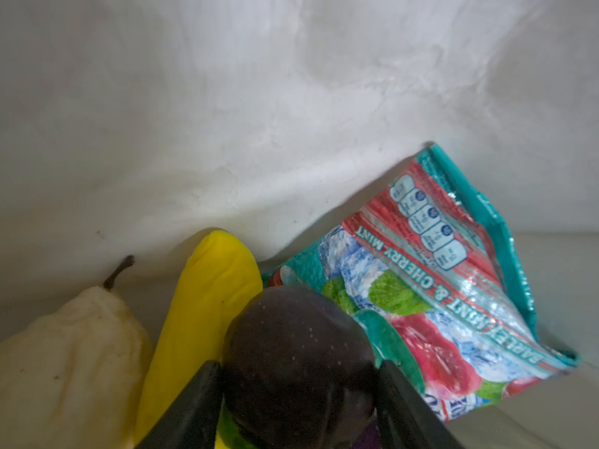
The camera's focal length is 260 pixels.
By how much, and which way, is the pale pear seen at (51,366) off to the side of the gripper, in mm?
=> left by 92 mm
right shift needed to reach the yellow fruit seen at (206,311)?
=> no
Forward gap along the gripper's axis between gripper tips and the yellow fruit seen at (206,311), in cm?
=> 1.4 cm
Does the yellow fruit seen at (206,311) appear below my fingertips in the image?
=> no
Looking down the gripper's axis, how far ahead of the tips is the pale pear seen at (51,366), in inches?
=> 0.2 in
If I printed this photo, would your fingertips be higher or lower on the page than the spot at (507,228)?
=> lower
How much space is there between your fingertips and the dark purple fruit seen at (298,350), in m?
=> 0.022 m
